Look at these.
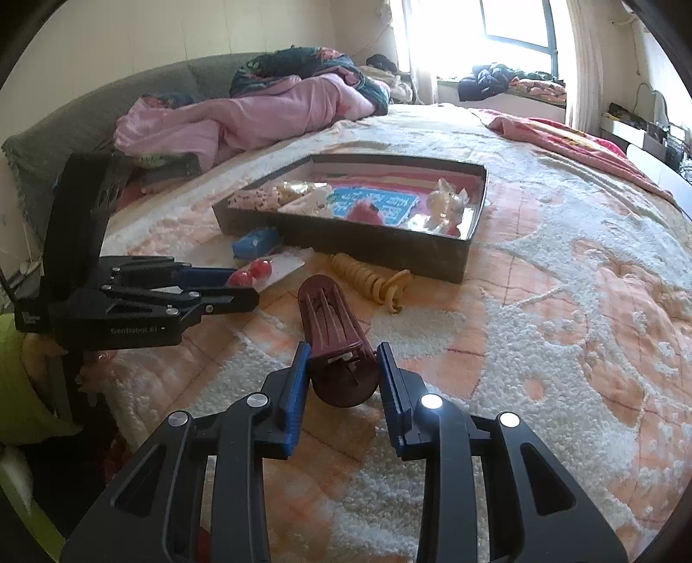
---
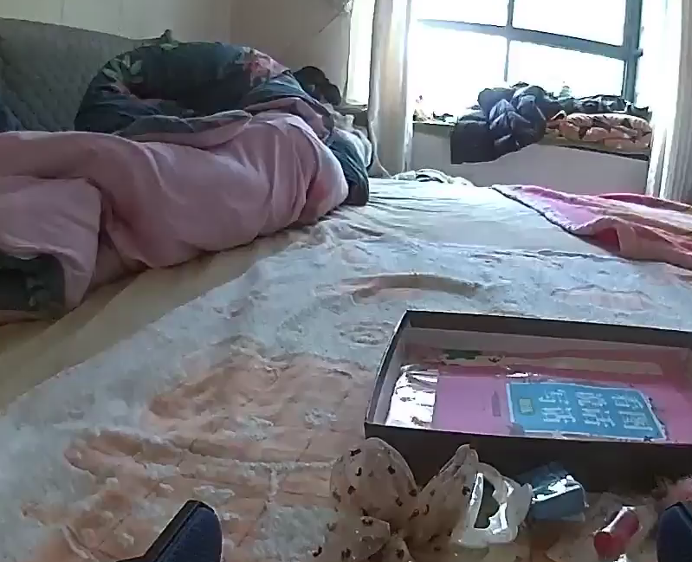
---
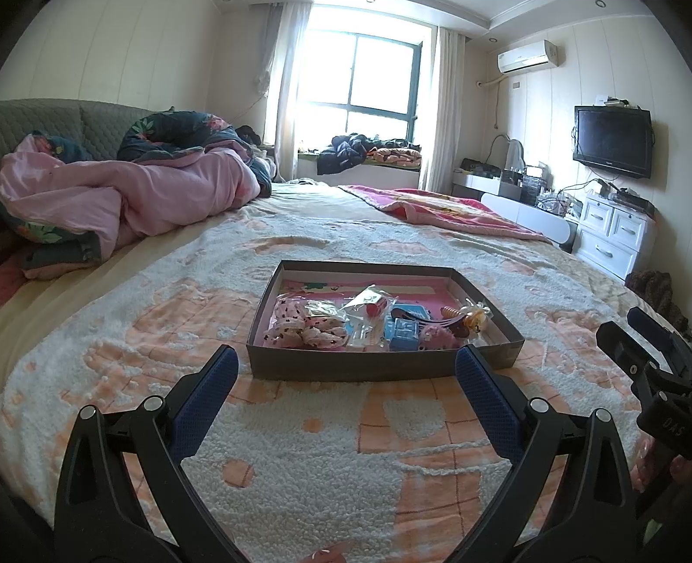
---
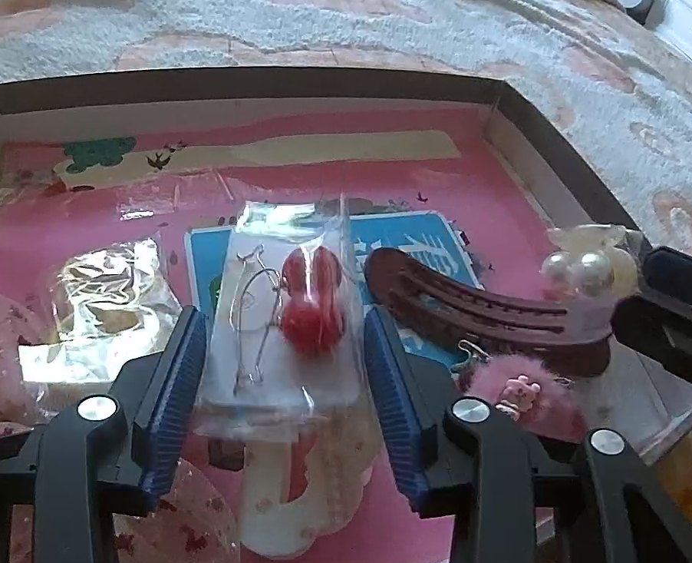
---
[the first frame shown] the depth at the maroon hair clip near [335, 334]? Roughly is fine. 13 cm
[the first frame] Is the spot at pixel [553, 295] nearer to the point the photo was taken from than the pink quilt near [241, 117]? yep
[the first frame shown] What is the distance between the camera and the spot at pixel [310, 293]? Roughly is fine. 17 cm
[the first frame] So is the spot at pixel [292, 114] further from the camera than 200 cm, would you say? nope
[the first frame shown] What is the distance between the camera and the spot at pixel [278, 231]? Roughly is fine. 26 cm
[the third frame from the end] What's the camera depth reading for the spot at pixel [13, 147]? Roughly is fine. 66 cm
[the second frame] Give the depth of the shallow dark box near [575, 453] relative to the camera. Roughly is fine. 28 cm
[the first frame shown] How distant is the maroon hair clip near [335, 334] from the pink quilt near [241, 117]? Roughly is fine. 82 cm
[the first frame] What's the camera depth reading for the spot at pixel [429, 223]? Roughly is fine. 24 cm
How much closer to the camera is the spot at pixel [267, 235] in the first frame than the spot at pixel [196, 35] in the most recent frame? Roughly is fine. 5 cm
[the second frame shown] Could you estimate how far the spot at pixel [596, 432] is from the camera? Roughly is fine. 35 cm
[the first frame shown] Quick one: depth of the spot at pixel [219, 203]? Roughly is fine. 31 cm
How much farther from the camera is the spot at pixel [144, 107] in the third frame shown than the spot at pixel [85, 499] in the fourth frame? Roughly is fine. 115 cm
